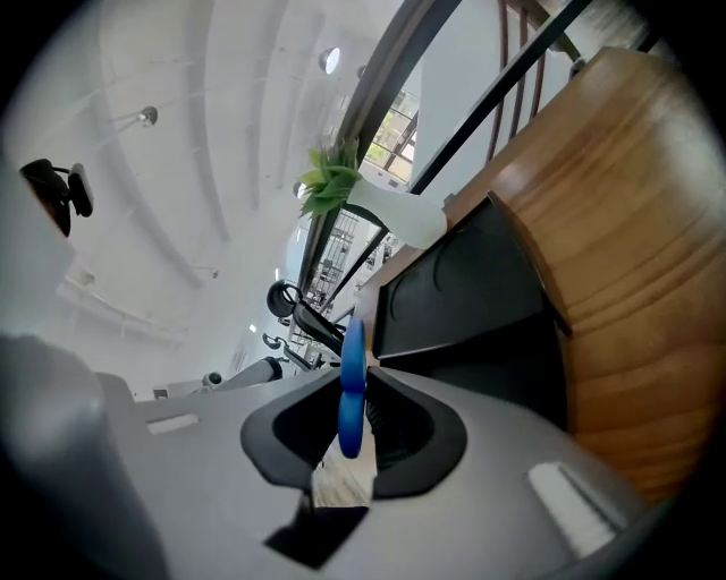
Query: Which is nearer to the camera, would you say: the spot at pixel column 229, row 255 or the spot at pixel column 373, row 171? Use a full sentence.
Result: Of the spot at pixel column 373, row 171 and the spot at pixel column 229, row 255, the one nearer the lens is the spot at pixel column 229, row 255.
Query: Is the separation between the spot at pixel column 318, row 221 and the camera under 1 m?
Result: Yes
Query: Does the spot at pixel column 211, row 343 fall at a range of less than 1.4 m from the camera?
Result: No
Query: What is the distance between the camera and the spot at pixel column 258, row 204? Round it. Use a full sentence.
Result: Relative to the camera, the spot at pixel column 258, row 204 sits at a depth of 4.5 m.
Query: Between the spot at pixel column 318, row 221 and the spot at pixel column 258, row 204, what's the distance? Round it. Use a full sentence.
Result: distance from the spot at pixel column 318, row 221 to the spot at pixel column 258, row 204 is roughly 5.3 m
